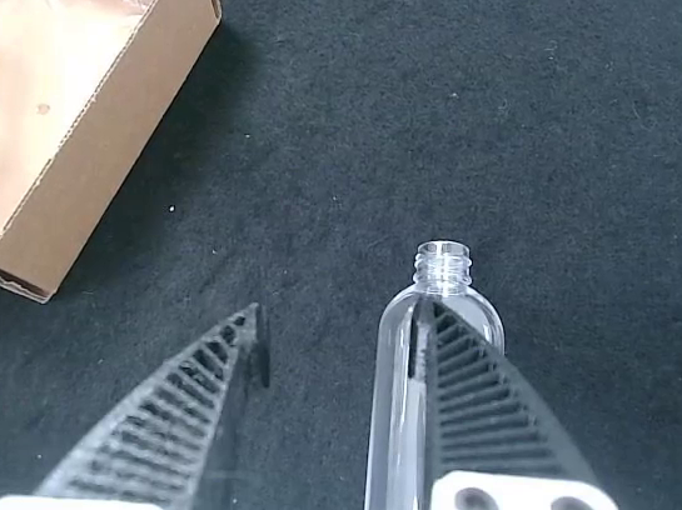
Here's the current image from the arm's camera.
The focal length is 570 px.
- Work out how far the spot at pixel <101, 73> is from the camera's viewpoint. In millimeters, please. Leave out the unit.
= 254
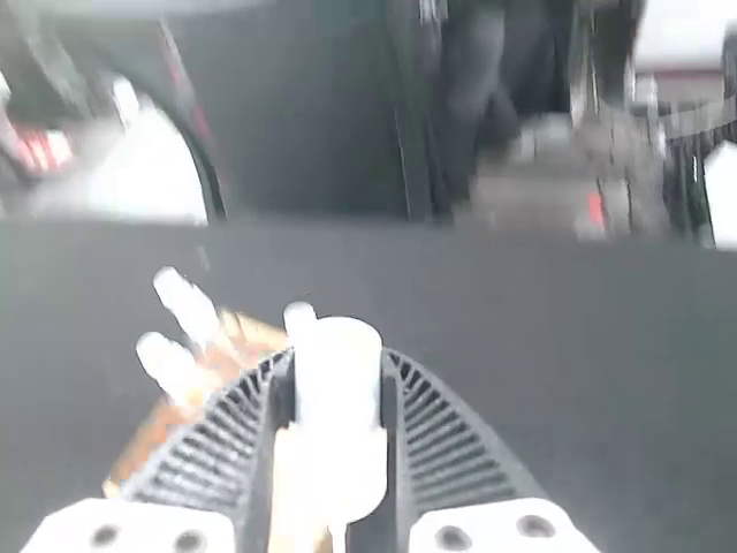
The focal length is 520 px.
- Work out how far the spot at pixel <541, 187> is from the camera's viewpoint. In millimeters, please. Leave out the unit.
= 1364
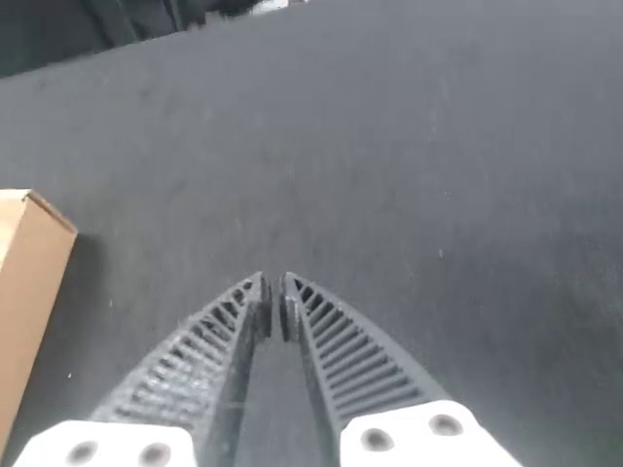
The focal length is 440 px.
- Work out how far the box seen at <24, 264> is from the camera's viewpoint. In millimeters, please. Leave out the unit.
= 254
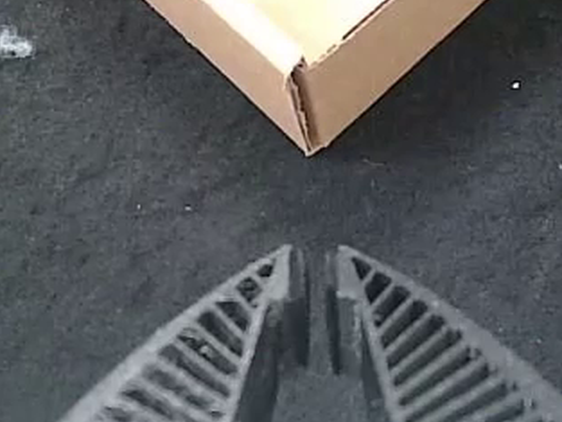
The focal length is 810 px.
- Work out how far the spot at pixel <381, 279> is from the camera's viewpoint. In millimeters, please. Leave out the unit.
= 125
